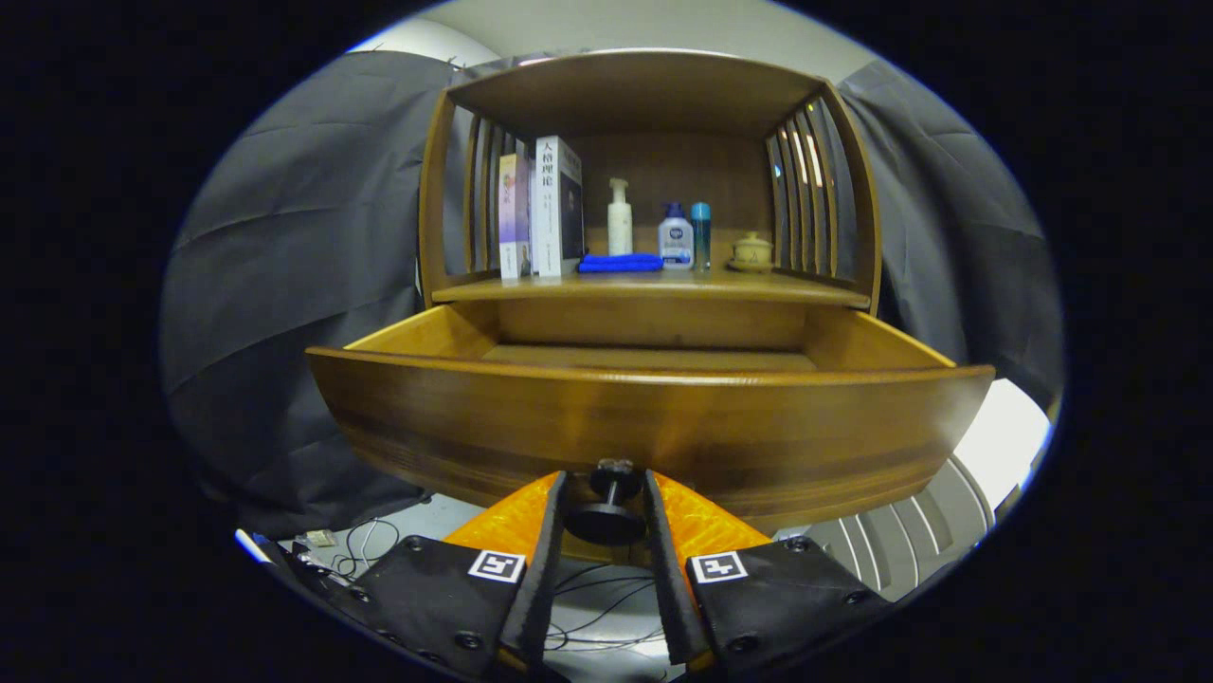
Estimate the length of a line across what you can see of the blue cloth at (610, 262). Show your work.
Physical size ≈ 13.1 cm
Edges: (581, 262), (661, 262)
Size in the image = 661 - 581 = 80 px
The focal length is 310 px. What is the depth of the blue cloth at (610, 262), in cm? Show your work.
Distance = focal length · physical size / size in the image = 310 · 13.1 / 80 = 50.8 cm
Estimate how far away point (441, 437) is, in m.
0.164
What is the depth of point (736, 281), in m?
0.355
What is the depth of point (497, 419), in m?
0.149
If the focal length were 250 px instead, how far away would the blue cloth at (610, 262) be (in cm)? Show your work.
Distance = focal length · physical size / size in the image = 250 · 13.1 / 80 = 40.9 cm
